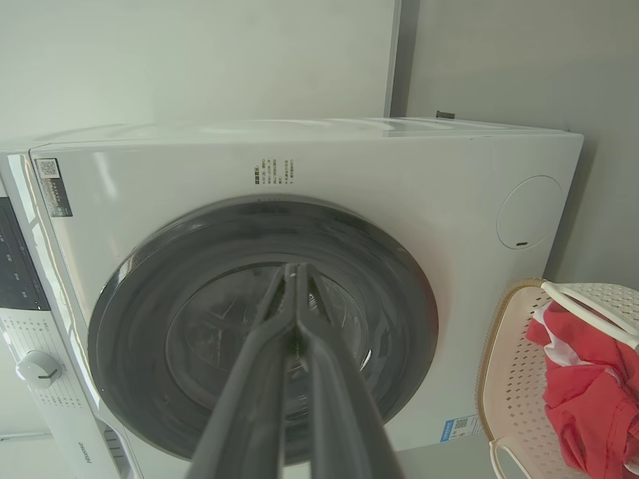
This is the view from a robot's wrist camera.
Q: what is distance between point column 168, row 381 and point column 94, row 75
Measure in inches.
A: 34 in
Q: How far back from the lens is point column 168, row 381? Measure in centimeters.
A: 47 cm
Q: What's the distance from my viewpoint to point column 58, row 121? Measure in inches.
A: 36 in
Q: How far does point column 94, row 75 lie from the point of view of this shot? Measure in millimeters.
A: 893 mm
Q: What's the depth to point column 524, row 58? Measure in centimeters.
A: 59 cm
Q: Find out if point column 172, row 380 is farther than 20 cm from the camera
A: Yes
